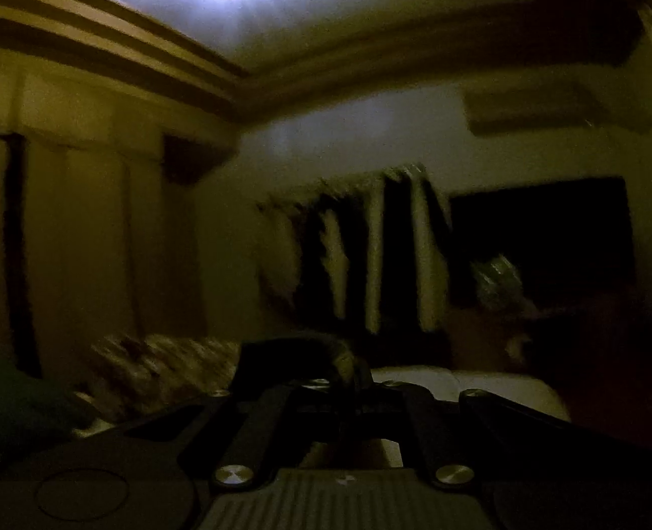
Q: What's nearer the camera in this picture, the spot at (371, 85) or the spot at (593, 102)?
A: The spot at (593, 102) sits closer.
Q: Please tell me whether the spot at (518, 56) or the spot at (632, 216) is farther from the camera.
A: The spot at (518, 56) is deeper.
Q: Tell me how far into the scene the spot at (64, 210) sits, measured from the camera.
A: 1.73m, roughly.
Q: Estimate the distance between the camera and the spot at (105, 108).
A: 1.96m from the camera.
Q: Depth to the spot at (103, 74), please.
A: Maybe 1.88m.
